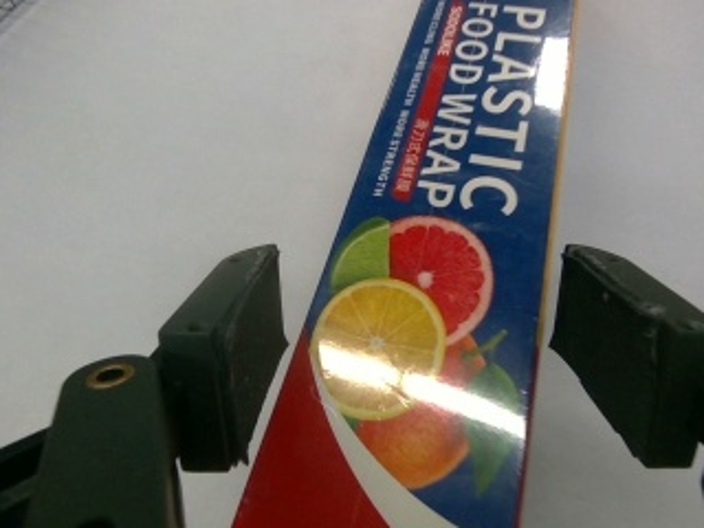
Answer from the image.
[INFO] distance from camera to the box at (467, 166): 123mm.
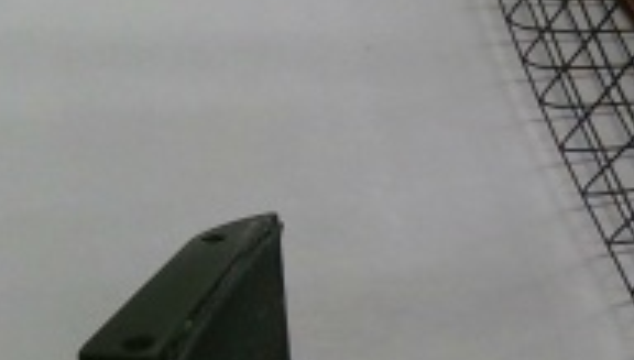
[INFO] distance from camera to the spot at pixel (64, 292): 138mm.
